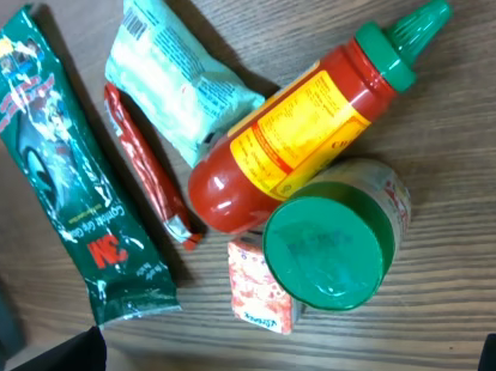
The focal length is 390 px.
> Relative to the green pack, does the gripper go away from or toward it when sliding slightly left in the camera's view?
toward
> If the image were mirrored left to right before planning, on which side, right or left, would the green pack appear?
right
